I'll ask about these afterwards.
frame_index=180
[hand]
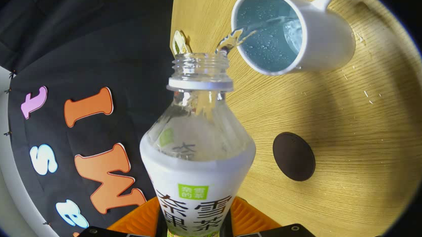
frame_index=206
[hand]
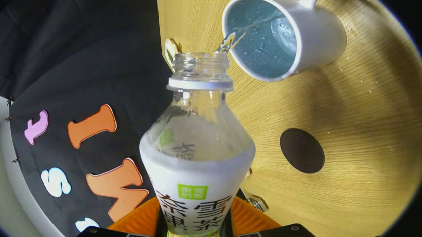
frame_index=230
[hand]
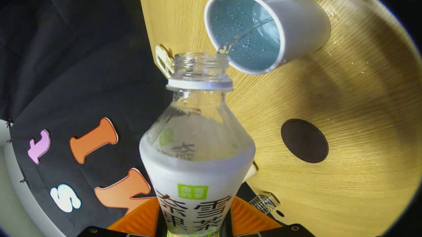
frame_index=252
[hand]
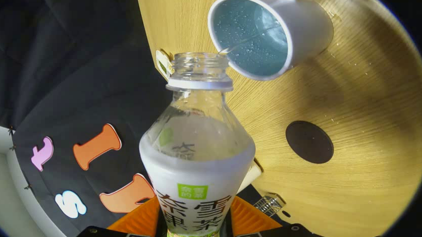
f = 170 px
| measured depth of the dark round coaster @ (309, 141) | 0.28 meters |
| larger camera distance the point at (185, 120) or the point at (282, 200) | The point at (282, 200) |
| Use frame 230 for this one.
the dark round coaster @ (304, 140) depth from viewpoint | 0.29 meters |
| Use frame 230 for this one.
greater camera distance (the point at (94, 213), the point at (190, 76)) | The point at (94, 213) |
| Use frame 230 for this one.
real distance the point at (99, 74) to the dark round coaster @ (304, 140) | 1.07 meters |
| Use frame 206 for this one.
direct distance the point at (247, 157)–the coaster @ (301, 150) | 0.27 meters |
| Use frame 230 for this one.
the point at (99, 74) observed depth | 0.81 meters |
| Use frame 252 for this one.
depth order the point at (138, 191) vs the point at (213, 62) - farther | The point at (138, 191) |
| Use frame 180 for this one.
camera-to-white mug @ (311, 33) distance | 0.08 meters |
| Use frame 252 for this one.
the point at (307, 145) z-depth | 0.30 meters |
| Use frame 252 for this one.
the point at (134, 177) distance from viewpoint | 0.65 meters |
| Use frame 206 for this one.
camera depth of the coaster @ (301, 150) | 0.29 meters |
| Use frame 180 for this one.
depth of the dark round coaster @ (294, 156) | 0.29 meters |
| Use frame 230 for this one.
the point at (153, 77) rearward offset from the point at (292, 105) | 0.56 meters |
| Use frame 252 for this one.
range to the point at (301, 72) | 0.22 meters |
